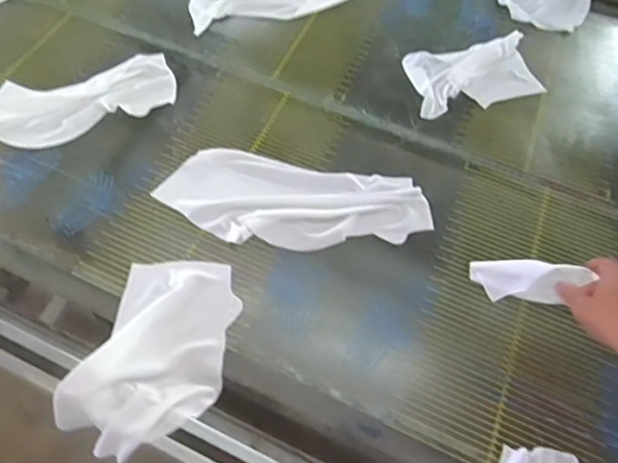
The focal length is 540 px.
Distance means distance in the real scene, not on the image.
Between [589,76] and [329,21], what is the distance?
1.902ft

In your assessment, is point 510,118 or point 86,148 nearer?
point 86,148

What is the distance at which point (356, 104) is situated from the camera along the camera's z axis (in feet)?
3.40

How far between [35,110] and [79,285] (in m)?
0.36

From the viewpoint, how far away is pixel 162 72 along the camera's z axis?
1.01m

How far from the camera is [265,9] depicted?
3.897ft

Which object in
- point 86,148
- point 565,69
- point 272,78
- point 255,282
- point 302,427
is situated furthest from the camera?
point 565,69

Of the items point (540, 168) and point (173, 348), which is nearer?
point (173, 348)

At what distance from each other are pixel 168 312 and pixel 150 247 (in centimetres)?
12.5

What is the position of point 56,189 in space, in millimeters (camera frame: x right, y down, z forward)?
(-419, -70, 849)

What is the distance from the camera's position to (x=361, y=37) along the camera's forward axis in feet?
3.78

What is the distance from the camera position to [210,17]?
1.11 metres

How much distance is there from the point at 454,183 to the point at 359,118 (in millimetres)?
211

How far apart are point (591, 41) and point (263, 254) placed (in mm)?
958

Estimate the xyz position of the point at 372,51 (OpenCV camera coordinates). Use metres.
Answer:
(0.129, -0.379, 1.132)

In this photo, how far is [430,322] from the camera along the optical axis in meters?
0.84

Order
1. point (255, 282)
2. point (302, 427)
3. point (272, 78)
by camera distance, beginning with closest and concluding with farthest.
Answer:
1. point (302, 427)
2. point (255, 282)
3. point (272, 78)

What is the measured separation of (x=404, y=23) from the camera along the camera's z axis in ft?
3.95

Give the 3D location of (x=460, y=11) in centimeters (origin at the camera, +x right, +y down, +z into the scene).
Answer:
(34.5, -50.9, 126.3)

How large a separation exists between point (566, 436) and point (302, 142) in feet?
1.98

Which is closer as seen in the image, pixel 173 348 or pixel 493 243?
pixel 173 348

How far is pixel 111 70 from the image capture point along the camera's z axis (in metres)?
0.98

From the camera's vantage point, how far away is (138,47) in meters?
1.05
